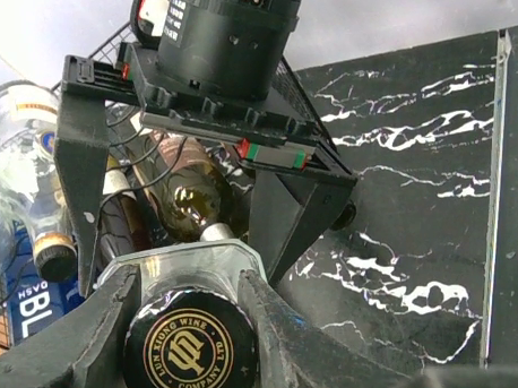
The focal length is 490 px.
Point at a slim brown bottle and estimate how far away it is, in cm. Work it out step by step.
Location: (191, 198)
Endpoints: (152, 203), (215, 168)
Size in pixels = √((215 - 152)² + (203 - 168)²) = 72 px
Real size ≈ 6.9 cm
Distance = focal length · real size / size in pixels = 490 · 6.9 / 72 = 47.0 cm
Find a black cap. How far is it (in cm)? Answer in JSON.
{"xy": [191, 342], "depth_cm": 10.5}
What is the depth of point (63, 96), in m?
0.23
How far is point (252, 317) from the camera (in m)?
0.12
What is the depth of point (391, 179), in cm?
42.5
